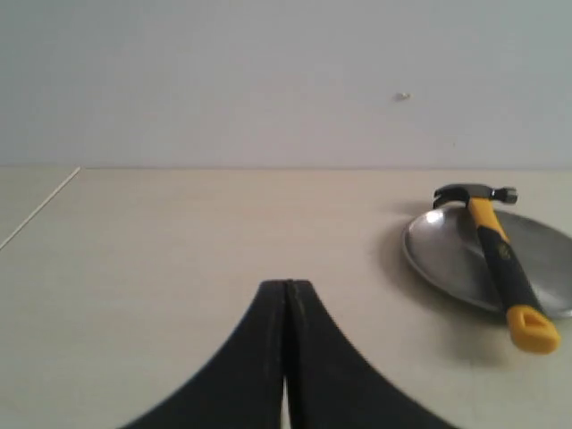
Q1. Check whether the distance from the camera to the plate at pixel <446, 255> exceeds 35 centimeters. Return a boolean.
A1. True

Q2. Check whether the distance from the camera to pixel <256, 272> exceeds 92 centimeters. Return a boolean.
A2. False

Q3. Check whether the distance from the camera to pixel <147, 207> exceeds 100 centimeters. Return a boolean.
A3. False

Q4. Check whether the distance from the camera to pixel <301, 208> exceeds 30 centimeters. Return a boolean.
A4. True

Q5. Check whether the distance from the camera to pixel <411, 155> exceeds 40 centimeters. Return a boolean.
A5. True

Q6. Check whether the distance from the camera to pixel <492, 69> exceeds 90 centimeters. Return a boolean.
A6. False

